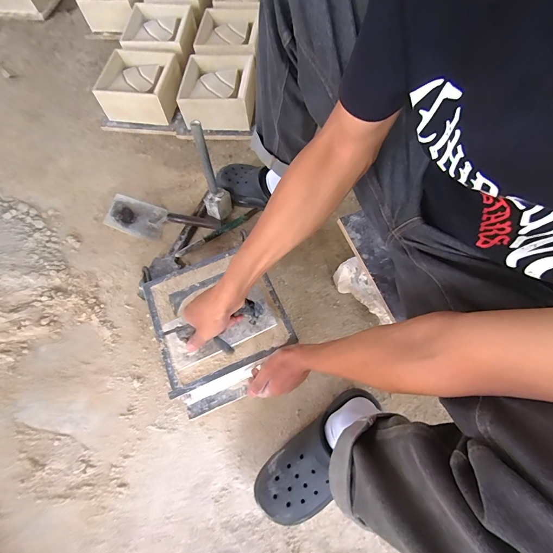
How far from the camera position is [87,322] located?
72.5 centimetres

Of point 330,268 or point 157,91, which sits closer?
point 330,268

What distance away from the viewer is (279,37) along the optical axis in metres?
0.46

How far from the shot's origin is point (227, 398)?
614mm

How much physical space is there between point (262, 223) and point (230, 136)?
2.236 ft

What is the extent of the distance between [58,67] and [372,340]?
4.672 ft

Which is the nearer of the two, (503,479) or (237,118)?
(503,479)

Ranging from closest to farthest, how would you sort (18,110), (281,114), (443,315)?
1. (443,315)
2. (281,114)
3. (18,110)

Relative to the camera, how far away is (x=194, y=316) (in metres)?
0.45

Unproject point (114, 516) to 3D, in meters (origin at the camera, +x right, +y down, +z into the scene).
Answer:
(-0.301, 0.447, 0.567)

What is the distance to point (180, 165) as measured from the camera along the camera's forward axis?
3.035ft

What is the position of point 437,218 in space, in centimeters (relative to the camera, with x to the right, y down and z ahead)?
(21.2, -7.7, 40.2)

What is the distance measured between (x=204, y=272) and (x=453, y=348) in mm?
459

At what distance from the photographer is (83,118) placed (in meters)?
1.01

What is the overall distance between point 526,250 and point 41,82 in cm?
144.8

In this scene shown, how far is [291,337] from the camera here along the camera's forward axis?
1.783 feet

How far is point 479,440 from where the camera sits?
236mm

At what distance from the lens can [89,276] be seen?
0.79 meters

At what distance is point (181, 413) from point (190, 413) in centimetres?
2.8

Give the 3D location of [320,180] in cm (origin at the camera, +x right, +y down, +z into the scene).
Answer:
(5.4, -11.8, 37.5)

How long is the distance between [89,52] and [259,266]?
4.151 feet

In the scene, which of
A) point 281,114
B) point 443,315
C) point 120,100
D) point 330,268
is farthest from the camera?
point 120,100
